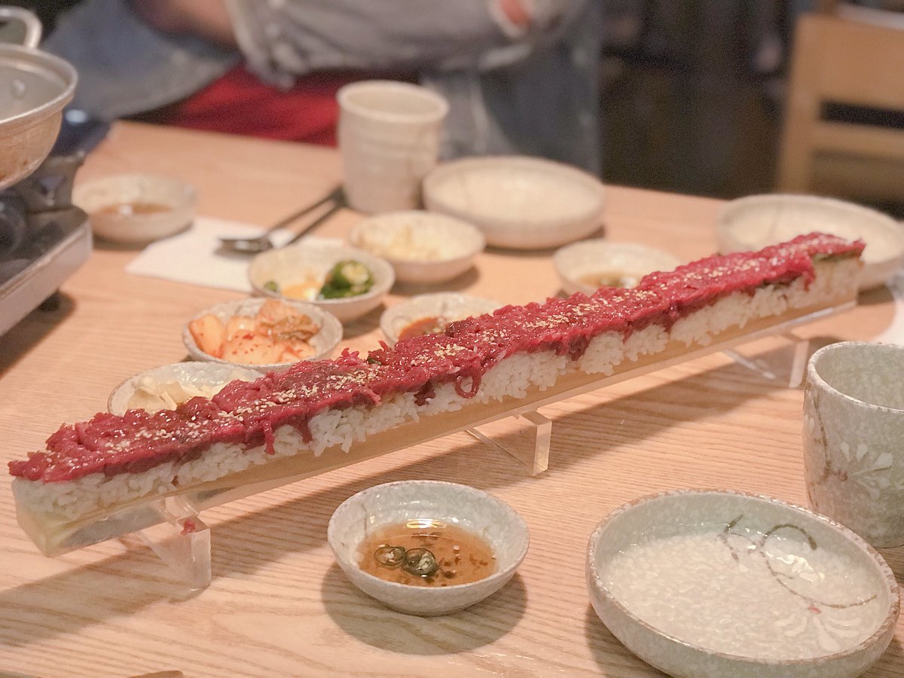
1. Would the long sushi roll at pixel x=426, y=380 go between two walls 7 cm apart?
Yes
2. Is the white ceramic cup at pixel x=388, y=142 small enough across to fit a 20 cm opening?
Yes
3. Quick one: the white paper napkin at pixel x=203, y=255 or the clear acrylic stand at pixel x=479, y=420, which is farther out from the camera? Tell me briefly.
It would be the white paper napkin.
